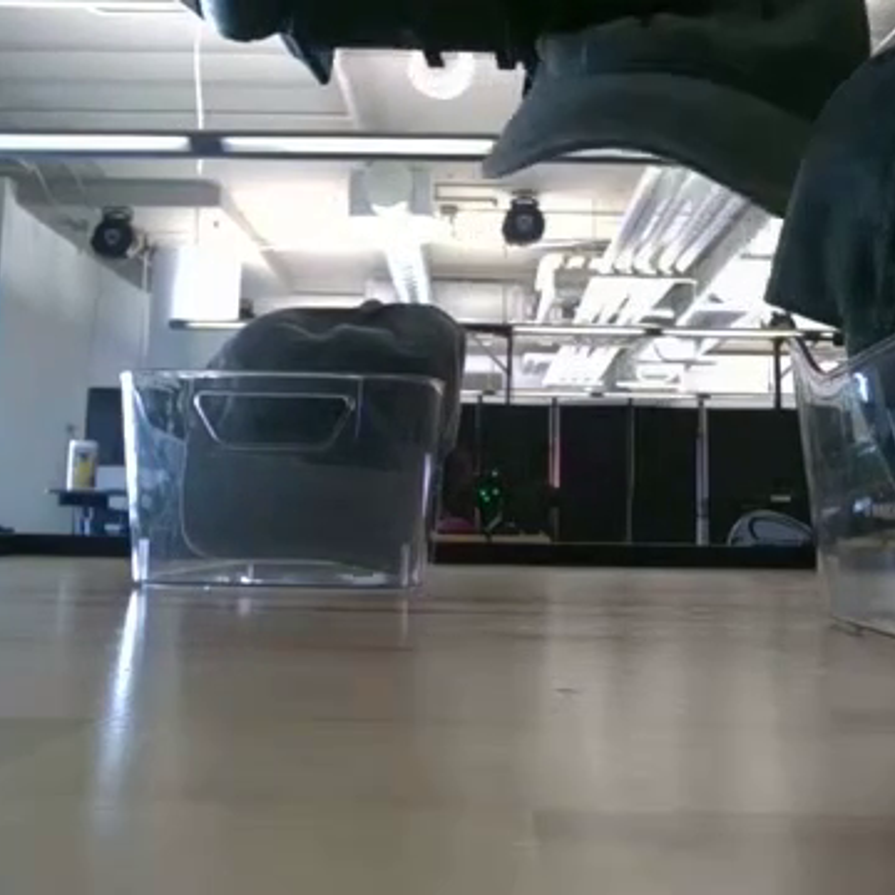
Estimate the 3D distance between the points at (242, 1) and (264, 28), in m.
0.029
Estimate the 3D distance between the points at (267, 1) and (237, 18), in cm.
2.1
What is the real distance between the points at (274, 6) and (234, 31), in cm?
2.9
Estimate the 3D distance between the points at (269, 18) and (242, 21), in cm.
1.6
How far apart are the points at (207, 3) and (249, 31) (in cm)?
2.6
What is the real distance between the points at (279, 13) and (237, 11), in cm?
2.7
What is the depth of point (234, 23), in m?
0.461
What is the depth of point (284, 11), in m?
0.470
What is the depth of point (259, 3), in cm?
44.7
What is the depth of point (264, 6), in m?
0.451
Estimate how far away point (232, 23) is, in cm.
46.1
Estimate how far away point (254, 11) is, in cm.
45.2
